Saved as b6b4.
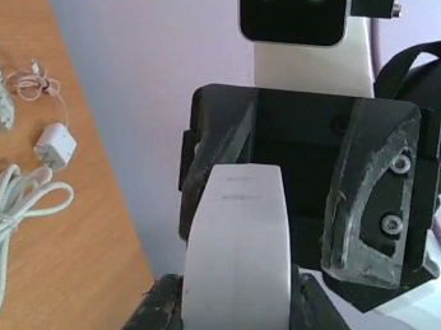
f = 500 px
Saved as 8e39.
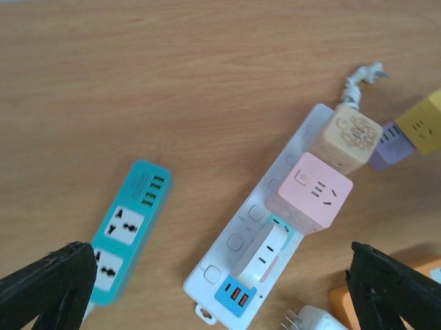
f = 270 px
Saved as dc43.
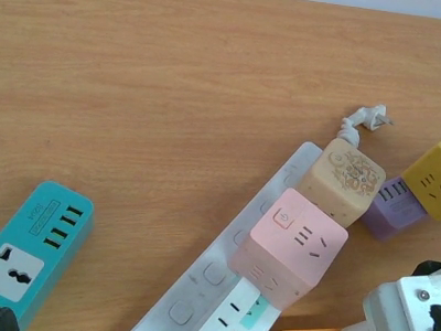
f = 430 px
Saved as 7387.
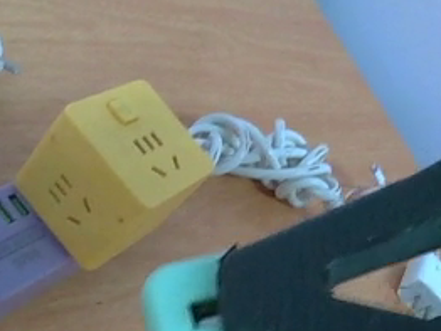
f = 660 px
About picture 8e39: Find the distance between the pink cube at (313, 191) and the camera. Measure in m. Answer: 0.264
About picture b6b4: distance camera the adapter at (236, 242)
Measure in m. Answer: 0.083
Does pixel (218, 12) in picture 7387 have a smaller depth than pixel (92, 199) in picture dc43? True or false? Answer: false
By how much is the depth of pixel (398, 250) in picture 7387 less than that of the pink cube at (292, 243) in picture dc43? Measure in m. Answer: 0.211
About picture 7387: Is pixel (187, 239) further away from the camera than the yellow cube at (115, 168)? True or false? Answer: true
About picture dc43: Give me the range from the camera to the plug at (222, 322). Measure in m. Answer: 0.260
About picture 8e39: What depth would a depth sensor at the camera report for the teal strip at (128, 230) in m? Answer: 0.296
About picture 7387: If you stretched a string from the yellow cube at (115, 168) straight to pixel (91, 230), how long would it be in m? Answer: 0.037
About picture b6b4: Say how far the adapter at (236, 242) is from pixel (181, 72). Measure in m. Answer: 0.693
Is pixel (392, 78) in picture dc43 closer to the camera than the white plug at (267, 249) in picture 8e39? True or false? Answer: false
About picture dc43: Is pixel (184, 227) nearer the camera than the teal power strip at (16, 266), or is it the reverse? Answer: teal power strip at (16, 266)
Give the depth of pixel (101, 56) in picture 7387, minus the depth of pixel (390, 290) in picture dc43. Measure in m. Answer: 0.237
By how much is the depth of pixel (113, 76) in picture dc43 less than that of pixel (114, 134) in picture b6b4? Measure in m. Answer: 0.333
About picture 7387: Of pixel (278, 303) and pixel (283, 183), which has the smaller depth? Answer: pixel (278, 303)
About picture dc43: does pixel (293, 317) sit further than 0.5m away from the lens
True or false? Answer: false
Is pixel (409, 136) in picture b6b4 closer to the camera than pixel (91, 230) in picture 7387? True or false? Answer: true
